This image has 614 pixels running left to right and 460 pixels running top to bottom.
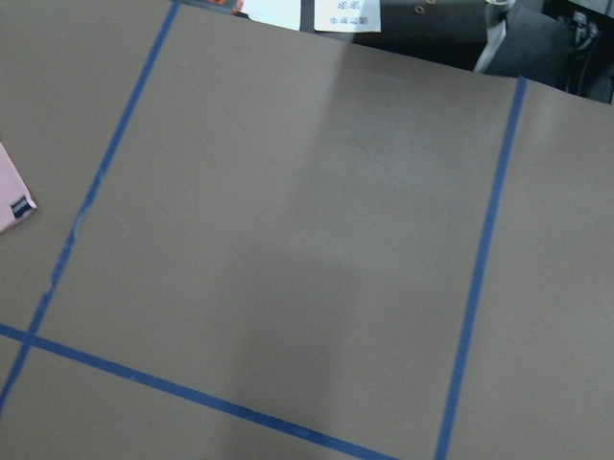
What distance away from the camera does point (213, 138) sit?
1.567 feet

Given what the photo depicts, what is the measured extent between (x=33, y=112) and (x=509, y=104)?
1.716ft

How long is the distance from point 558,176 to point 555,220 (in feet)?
0.156

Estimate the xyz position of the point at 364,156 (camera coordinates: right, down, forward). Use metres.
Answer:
(0.059, -0.076, 0.466)

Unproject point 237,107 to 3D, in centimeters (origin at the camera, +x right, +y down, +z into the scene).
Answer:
(-7.7, -13.2, 48.5)

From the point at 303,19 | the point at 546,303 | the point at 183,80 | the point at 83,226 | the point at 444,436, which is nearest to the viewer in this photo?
the point at 444,436

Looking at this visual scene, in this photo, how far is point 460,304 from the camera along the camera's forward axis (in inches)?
16.70

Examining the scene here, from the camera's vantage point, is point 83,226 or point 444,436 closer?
point 444,436

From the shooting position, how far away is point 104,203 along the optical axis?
0.464 m

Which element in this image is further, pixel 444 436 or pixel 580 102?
pixel 580 102

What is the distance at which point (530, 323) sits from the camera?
41.7cm

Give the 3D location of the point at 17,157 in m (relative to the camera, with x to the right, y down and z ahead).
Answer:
(-0.316, -0.077, 0.481)

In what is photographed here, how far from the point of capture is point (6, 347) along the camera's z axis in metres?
0.430

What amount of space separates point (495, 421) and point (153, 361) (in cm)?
31.9

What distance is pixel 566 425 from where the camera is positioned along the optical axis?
0.394 metres

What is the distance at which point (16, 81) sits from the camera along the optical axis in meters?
0.504

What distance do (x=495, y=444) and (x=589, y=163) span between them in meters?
0.293

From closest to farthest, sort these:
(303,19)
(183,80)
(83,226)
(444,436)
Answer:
(444,436) → (83,226) → (183,80) → (303,19)

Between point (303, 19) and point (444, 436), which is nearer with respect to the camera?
point (444, 436)

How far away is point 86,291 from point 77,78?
24.6 cm

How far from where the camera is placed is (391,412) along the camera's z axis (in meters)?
0.403

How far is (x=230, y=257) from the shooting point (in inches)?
17.50

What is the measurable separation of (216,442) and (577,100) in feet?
1.646
